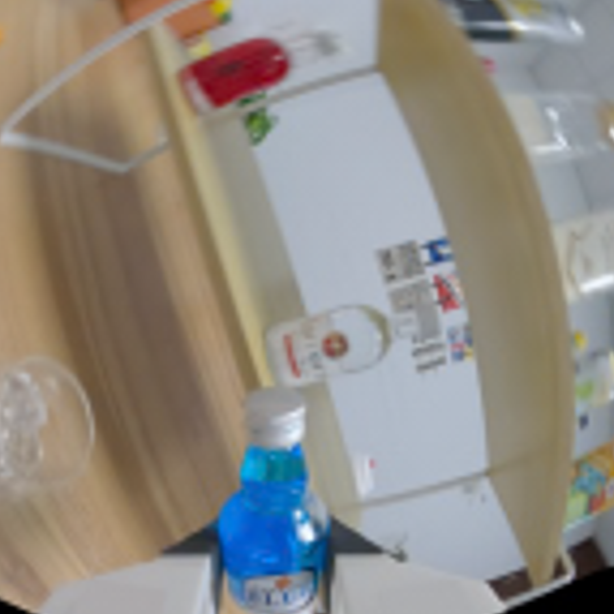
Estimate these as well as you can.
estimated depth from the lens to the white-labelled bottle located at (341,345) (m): 0.20
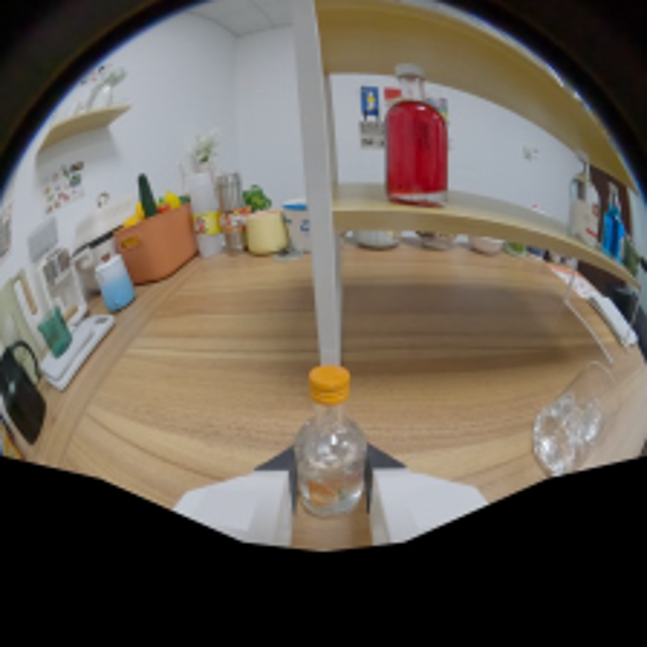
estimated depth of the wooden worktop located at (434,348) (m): 0.26
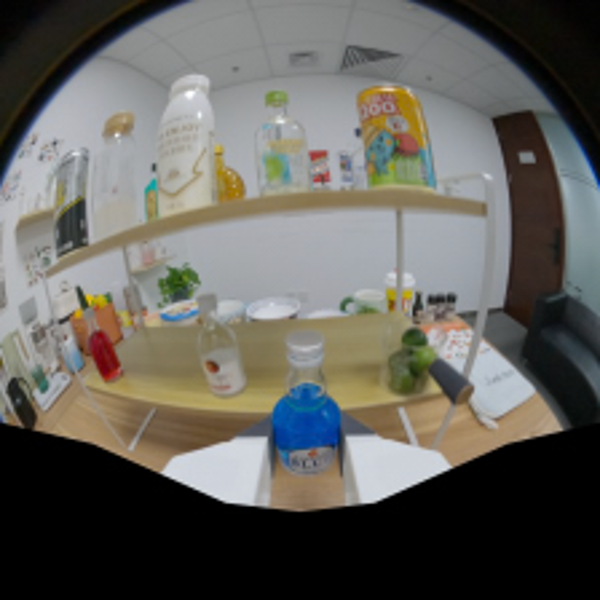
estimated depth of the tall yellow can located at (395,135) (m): 0.12
